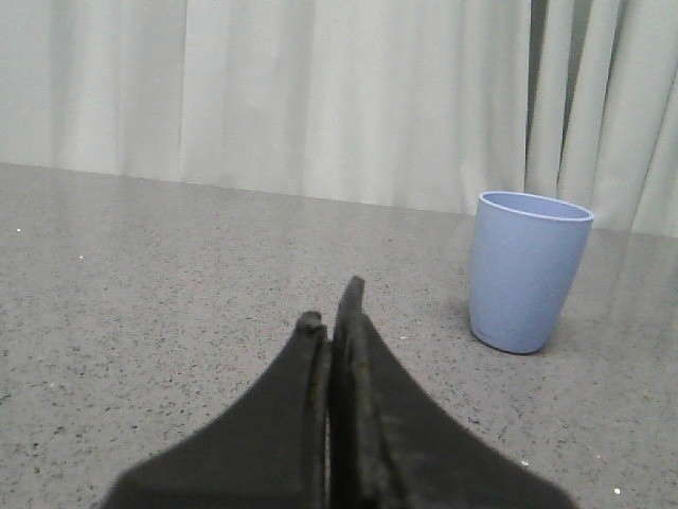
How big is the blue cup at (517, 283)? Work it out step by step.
Actual size ≈ 12.1 cm
Opposite edges: (501, 348), (539, 196)
Size in the image = √((539 − 501)² + (348 − 196)²) = 157 px
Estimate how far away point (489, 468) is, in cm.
6.2
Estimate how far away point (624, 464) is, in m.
0.27
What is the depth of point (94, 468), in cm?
23.0
